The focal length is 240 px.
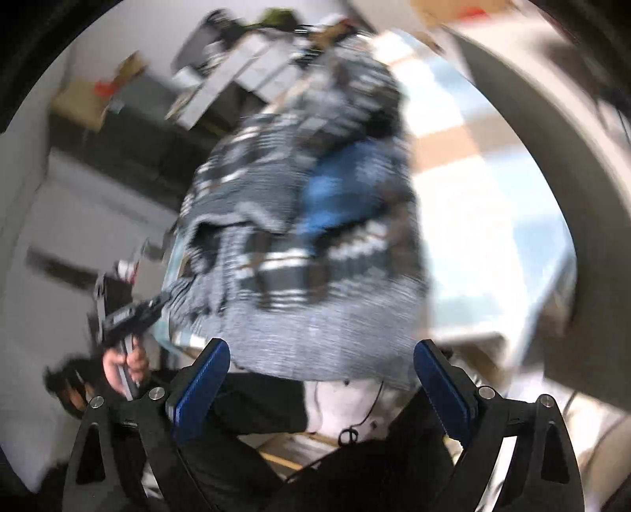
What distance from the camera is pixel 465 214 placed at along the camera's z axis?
16.1cm

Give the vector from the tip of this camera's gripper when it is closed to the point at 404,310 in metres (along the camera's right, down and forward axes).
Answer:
(0.056, -0.011, 0.035)

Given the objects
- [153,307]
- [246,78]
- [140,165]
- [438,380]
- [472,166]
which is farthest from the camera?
[140,165]

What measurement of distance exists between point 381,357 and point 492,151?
0.203 metres

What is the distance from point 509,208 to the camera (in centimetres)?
13.9

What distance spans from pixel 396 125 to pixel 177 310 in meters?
0.416

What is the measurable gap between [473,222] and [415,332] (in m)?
0.093

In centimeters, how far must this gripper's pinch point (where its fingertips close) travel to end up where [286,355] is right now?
9.7

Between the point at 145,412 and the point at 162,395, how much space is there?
0.011 meters

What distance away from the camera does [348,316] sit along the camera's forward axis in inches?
7.45

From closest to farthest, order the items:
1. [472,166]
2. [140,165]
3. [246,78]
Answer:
1. [472,166]
2. [246,78]
3. [140,165]

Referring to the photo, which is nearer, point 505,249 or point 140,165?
point 505,249

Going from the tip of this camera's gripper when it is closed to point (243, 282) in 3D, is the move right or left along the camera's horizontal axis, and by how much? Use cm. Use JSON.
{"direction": "left", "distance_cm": 9.0}

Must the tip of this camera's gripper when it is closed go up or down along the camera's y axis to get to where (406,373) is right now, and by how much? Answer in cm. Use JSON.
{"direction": "down", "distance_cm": 3.0}

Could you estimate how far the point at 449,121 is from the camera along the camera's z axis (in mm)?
196

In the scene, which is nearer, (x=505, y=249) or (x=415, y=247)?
(x=505, y=249)

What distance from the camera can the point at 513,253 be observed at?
0.130 meters

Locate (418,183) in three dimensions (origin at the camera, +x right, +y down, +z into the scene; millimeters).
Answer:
(84, -81, 194)

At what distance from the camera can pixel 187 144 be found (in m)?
1.469

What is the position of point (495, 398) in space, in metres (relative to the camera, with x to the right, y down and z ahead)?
(0.061, 0.044, 0.062)

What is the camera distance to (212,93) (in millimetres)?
1105

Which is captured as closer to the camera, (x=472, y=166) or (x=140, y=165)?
(x=472, y=166)

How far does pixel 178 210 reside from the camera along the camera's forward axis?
2.370 meters

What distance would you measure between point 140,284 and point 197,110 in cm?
118.1

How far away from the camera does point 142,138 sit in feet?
4.270

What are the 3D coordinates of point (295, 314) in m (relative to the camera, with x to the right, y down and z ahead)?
(-0.026, 0.036, 0.220)

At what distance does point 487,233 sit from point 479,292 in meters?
0.045
